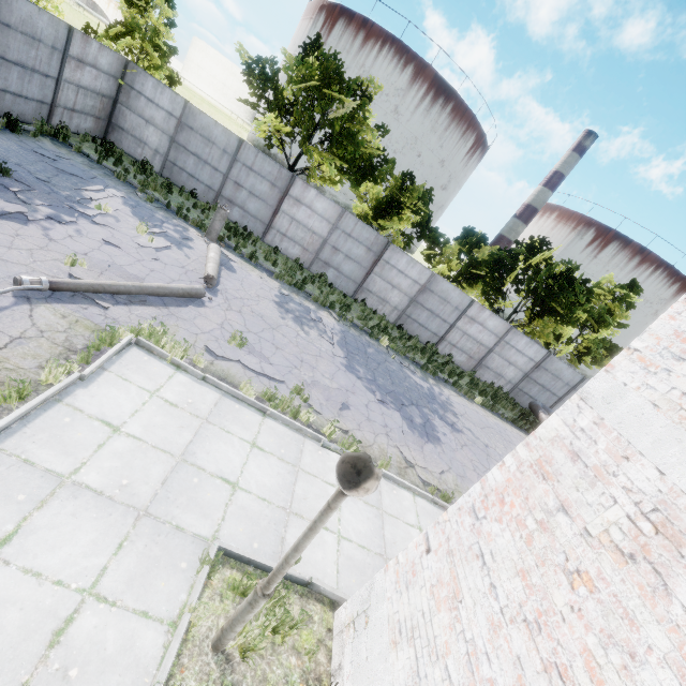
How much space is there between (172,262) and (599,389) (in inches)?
437

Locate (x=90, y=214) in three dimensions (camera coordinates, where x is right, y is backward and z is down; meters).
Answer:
(-7.24, -9.84, -3.67)

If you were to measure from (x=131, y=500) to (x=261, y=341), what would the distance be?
5714mm

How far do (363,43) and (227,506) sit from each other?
84.8 m

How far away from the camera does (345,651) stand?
4254 mm

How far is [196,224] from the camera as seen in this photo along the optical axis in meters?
14.3

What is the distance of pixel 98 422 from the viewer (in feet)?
16.9

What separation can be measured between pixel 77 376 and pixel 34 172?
29.3 ft

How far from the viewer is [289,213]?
58.4 ft

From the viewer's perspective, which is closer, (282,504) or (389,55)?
(282,504)

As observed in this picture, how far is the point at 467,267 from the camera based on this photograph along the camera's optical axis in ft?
68.8

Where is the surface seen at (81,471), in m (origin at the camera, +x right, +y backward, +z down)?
(-3.42, -4.50, 1.68)

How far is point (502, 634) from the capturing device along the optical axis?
275 centimetres

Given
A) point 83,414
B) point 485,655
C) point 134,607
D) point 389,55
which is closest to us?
point 485,655

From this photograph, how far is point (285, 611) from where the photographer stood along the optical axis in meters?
4.15

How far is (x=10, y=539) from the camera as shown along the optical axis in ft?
11.8

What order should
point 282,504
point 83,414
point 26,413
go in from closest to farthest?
point 26,413
point 83,414
point 282,504

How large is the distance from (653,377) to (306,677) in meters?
4.92

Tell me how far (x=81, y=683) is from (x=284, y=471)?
3.65m

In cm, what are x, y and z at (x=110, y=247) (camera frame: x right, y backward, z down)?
(-630, -930, -260)

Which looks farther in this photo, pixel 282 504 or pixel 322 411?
pixel 322 411

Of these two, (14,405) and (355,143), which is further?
(355,143)

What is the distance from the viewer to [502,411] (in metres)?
18.6
